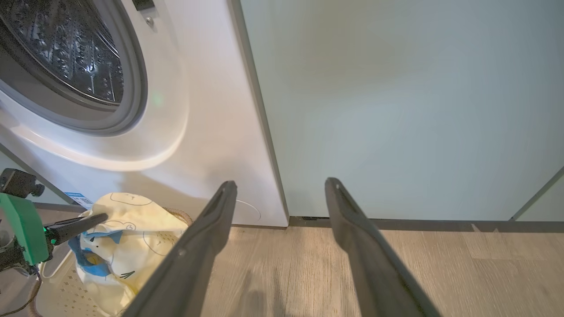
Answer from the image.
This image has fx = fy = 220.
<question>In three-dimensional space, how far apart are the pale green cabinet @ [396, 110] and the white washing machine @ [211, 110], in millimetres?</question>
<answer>Approximately 233 millimetres.</answer>
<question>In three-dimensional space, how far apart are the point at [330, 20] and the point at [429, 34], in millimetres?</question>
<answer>Approximately 92 millimetres.</answer>
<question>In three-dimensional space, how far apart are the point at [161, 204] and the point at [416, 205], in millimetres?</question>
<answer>Approximately 534 millimetres.</answer>
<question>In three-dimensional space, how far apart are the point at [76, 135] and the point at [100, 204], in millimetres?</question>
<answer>Approximately 152 millimetres.</answer>
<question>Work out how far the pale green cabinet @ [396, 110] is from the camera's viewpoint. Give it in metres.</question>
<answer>Approximately 0.253 metres.</answer>
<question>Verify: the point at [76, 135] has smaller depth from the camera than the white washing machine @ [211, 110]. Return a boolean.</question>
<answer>False</answer>
